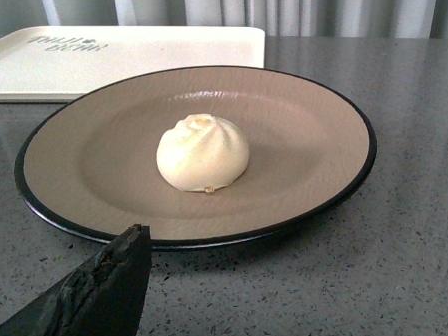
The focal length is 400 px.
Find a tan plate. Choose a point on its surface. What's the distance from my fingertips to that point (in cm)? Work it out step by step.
Where the fingertips would meet: pixel (302, 237), depth: about 10.0 cm
Tan plate: pixel (87, 175), depth: about 25.1 cm
Ahead = object depth - fingertip depth = 25.1 - 10.0 = 15.1 cm
Right of the fingertips: about -12.4 cm
Down from the fingertips: about -0.5 cm
Distance = sqrt(ahead^2 + right^2 + down^2) = sqrt(15.1^2 + (-12.4)^2 + (-0.5)^2) = 19.5 cm
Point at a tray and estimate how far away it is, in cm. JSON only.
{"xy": [41, 63], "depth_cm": 52.6}
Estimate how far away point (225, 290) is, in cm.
21.1
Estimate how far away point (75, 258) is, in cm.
23.0
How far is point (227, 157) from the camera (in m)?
0.242
